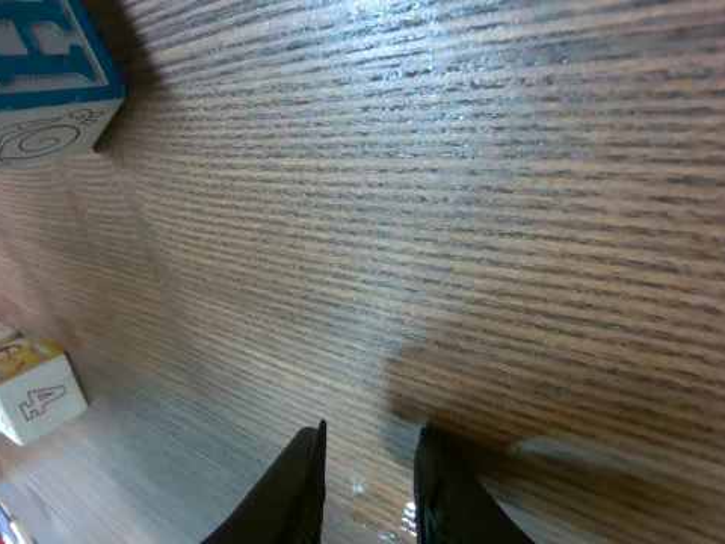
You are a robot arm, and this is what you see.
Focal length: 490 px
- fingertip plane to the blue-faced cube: 3 centimeters
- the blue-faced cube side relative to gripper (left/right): Left
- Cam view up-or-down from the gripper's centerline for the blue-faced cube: Up
